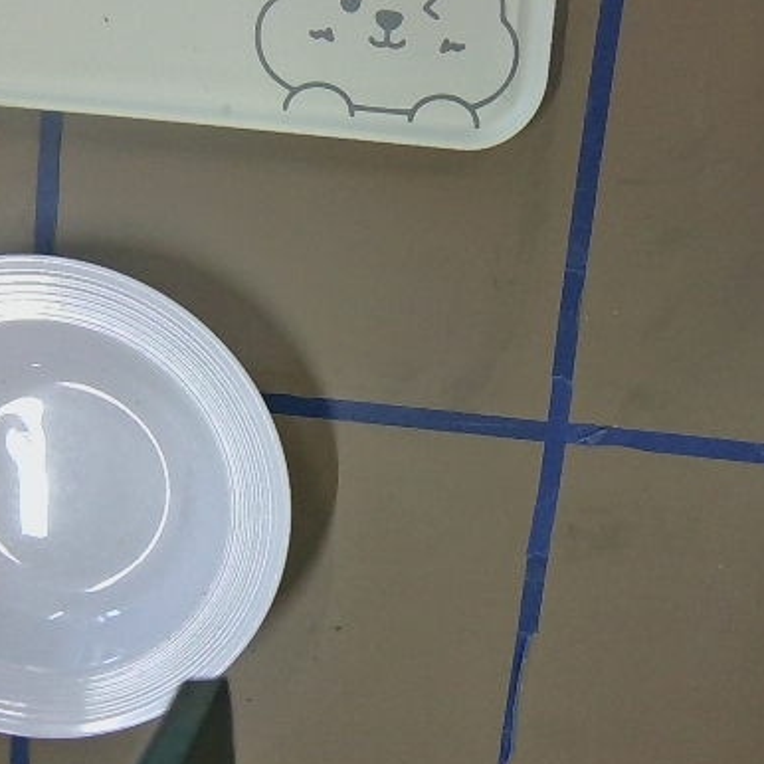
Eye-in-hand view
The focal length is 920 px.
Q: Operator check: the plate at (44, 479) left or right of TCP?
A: Left.
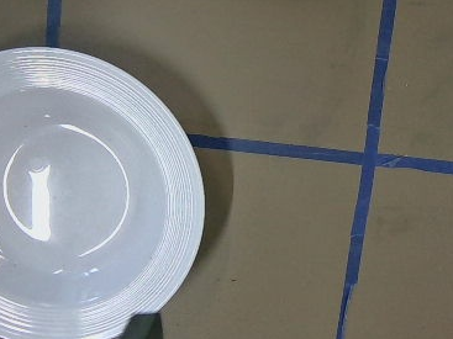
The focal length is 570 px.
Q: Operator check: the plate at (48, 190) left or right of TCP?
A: Left.
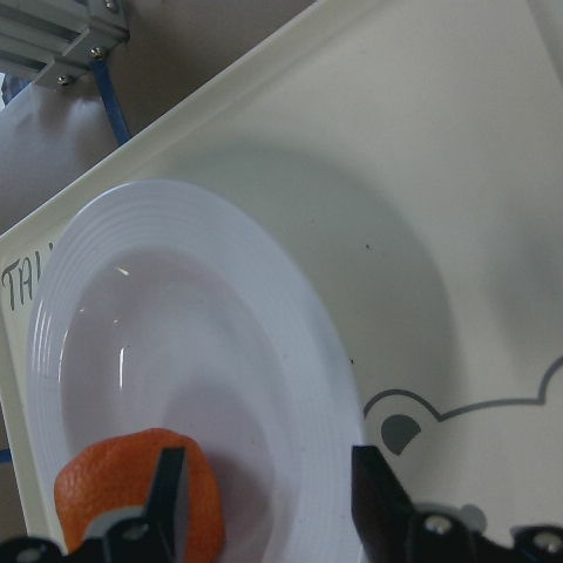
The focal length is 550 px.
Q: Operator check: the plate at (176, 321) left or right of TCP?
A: Left.
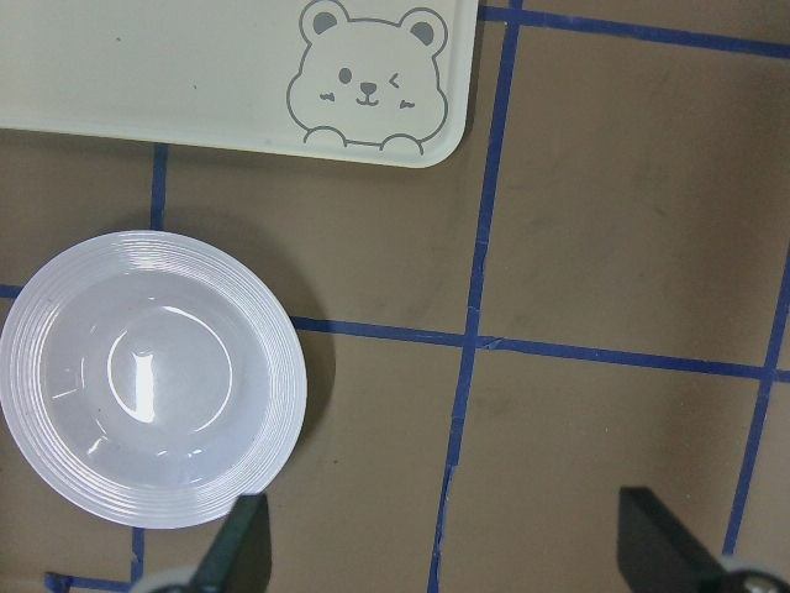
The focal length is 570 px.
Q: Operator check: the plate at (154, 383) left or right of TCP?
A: Left.
